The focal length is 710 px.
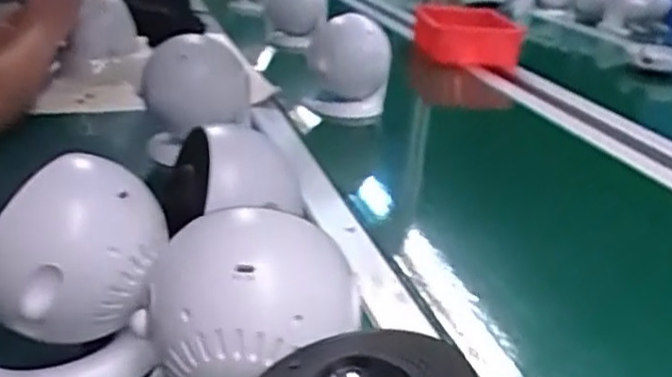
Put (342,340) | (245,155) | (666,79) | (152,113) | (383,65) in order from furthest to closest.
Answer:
(666,79)
(383,65)
(152,113)
(245,155)
(342,340)

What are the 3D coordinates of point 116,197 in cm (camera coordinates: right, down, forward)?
(-13.1, 0.5, 42.4)

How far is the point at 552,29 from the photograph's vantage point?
6.936 feet

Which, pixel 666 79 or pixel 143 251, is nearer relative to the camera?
pixel 143 251

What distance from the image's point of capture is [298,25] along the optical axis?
1.462m

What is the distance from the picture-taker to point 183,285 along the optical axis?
1.399ft

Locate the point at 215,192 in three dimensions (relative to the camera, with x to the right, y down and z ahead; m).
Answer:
(-0.087, 0.003, 0.516)

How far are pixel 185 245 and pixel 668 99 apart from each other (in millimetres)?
1393

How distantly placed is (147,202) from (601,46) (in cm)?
191.9

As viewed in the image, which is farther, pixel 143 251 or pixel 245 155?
pixel 245 155

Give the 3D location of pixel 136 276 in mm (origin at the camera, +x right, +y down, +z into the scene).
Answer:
(-119, 52, 423)

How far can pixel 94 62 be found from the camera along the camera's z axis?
1.021 m

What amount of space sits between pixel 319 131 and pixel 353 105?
0.266 feet

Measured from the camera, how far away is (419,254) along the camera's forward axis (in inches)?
59.20

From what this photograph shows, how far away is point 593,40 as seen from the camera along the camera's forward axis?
2075mm

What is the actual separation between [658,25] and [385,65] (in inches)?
48.09

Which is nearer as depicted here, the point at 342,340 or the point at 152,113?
the point at 342,340

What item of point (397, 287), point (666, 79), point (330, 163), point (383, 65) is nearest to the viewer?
point (397, 287)

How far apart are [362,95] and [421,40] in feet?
1.483

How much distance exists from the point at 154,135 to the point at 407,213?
2.125ft

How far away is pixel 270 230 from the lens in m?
0.399

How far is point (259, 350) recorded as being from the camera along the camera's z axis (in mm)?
349

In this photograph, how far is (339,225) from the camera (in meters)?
0.705
